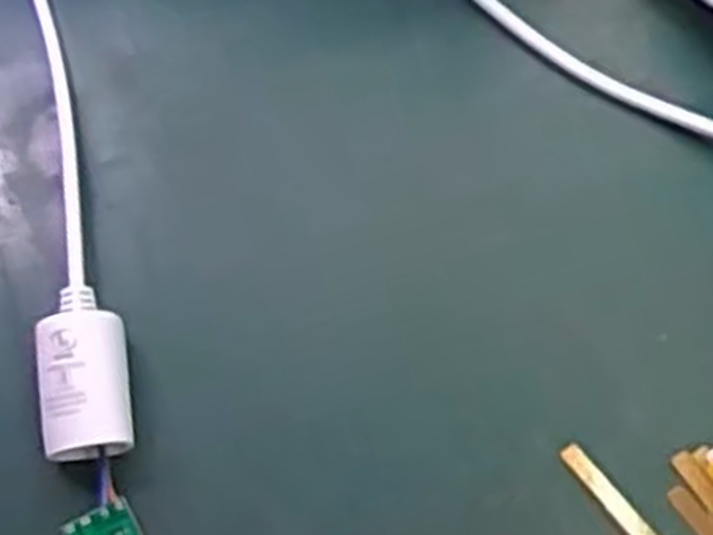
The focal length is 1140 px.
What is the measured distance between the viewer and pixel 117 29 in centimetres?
41.0

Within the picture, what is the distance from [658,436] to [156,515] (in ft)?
0.537

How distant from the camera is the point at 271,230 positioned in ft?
1.278

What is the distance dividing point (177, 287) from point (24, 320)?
0.053 metres

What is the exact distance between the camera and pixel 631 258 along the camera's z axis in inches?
15.47

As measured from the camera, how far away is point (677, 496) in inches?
14.54

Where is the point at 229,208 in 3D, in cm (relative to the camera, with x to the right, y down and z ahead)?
(-4.4, -2.0, 39.0)

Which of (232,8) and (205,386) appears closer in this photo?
(205,386)

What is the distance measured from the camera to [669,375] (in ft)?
1.251

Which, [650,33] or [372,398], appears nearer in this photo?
[372,398]

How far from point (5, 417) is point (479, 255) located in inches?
6.56

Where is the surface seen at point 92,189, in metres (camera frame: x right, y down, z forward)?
(-0.091, -0.027, 0.388)

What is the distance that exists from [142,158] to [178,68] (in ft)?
0.122

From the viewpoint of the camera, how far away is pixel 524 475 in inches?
14.59

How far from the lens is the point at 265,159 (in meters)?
0.397

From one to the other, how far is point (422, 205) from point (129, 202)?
10.0cm

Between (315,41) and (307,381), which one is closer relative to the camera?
(307,381)

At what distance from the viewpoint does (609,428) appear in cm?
37.5

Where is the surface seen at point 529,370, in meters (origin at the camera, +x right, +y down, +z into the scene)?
(0.057, 0.034, 0.381)

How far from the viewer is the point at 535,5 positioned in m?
0.420

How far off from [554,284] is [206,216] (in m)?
0.119
